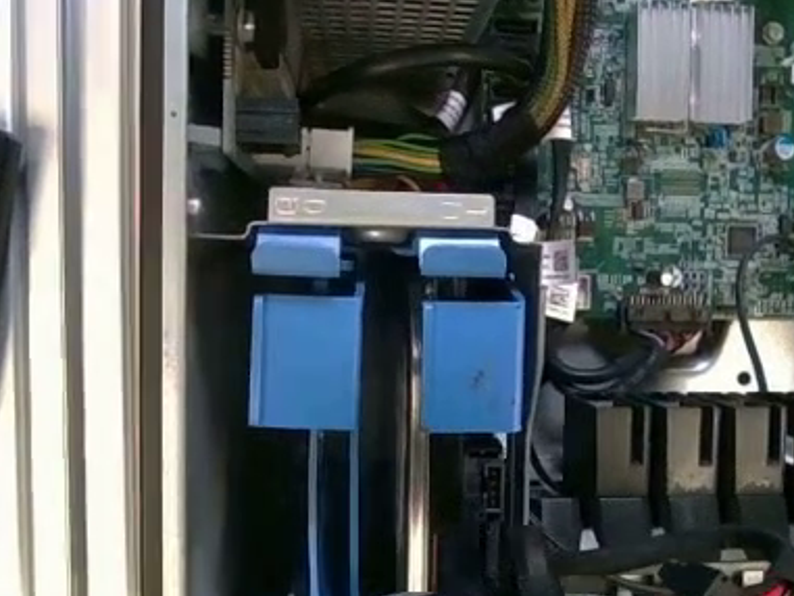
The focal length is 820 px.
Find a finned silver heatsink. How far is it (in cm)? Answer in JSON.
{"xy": [690, 51], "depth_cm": 29.7}
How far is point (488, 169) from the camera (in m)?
0.235
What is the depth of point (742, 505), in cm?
23.5
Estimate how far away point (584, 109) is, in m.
0.303
